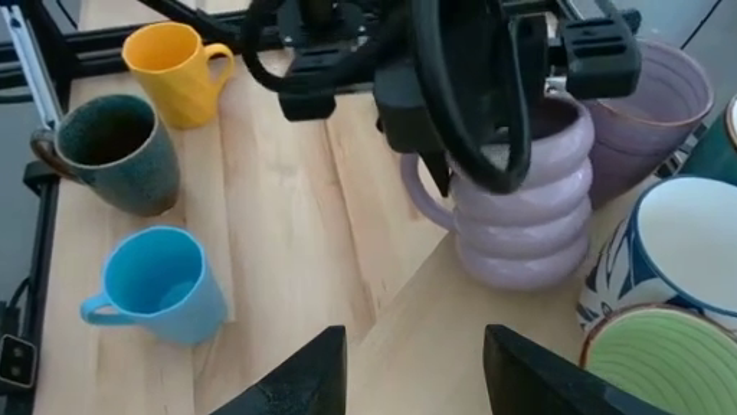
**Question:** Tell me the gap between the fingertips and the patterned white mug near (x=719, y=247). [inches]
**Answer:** 8.8 inches in a straight line.

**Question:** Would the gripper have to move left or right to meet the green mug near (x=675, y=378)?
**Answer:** Right, as far as I can tell.

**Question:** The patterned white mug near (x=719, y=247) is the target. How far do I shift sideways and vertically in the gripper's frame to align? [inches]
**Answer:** In gripper coordinates, pointing the fingers straight at the patterned white mug near (x=719, y=247) calls for a shift of 6.8 inches to the right and 0.9 inches down.

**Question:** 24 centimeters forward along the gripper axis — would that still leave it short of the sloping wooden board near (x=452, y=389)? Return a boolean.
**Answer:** False

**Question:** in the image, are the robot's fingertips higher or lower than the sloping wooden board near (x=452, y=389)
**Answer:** In the image, the robot's fingertips appear higher than the sloping wooden board near (x=452, y=389).

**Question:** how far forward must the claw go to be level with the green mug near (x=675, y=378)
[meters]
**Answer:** 0.114 meters ahead.

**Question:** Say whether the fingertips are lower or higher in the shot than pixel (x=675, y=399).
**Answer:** The fingertips are higher in the shot.

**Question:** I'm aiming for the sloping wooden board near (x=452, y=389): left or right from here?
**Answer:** I'm going with right.

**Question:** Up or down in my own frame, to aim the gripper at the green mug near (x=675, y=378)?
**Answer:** In the gripper's own frame, the vertical direction toward the green mug near (x=675, y=378) is down.

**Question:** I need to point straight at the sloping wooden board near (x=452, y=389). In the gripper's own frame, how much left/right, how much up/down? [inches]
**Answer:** You'd move 1.6 inches to the right and 5.2 inches down.

